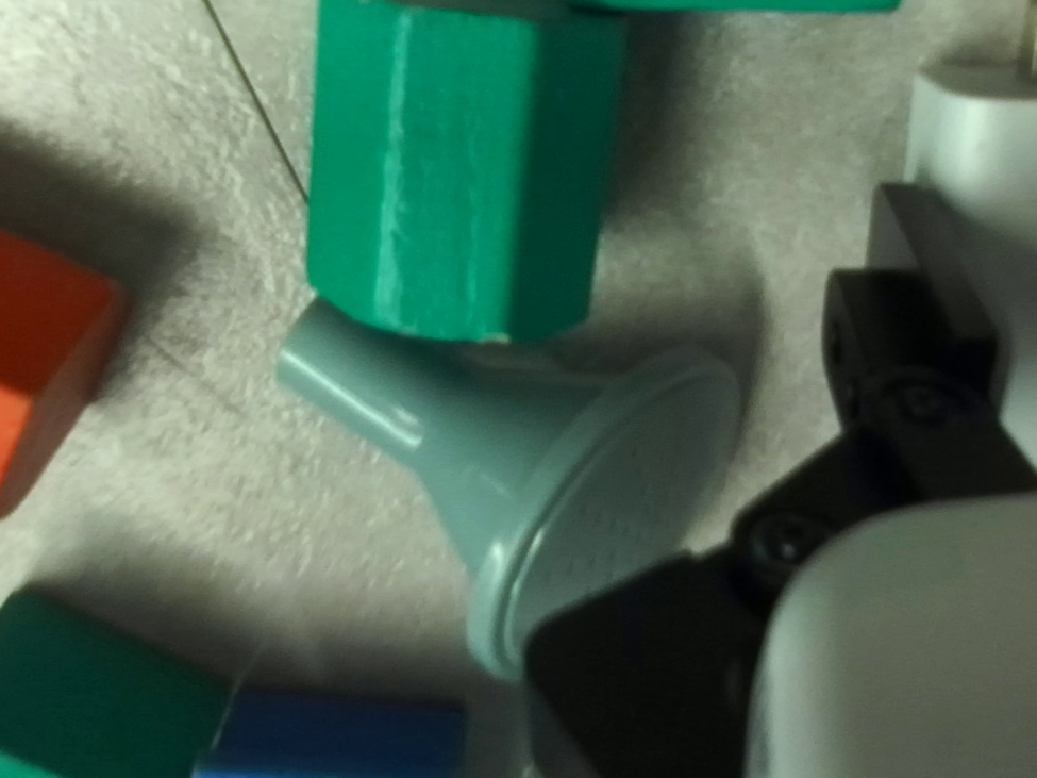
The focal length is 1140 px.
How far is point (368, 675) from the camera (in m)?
0.200
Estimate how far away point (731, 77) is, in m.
0.166
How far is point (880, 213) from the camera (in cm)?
15.0
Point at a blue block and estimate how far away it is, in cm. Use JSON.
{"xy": [314, 749], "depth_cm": 18.2}
